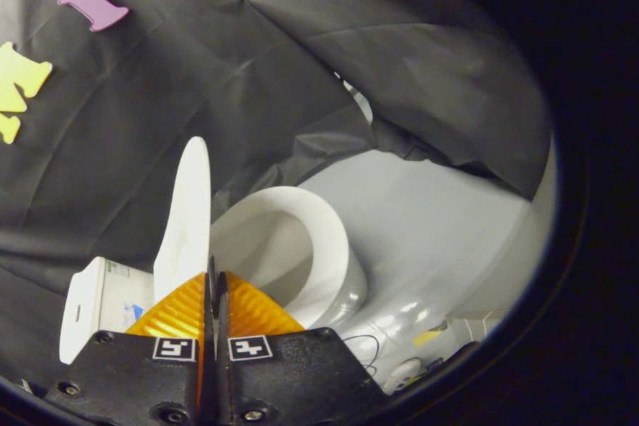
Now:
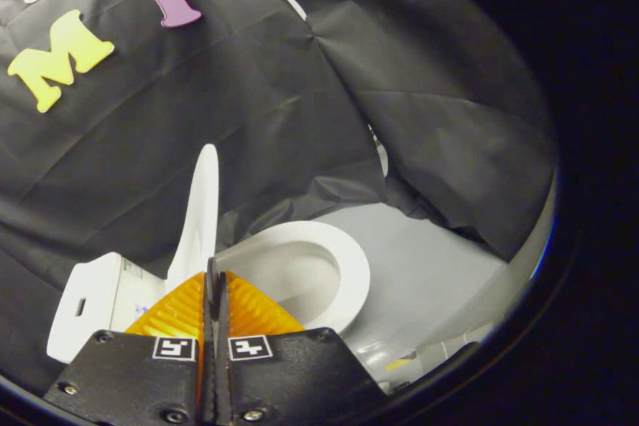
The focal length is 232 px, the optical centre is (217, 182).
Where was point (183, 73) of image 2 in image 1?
[124, 69]
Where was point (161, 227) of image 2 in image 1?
[156, 220]
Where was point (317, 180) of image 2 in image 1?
[298, 139]
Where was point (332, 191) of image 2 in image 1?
[317, 147]
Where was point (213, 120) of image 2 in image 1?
[171, 105]
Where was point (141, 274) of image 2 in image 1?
[128, 273]
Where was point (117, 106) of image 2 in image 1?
[74, 118]
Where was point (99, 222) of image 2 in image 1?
[97, 230]
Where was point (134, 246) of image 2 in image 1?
[132, 246]
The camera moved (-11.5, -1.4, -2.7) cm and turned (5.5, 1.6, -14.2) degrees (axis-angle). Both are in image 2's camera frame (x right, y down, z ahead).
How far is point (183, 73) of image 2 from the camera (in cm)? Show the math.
In image 1: (124, 69)
Lens distortion: too large to triangulate
Depth by eye ≈ 76.9 cm
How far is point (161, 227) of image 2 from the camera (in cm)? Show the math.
In image 1: (156, 220)
Lens distortion: too large to triangulate
Depth by eye ≈ 110.1 cm
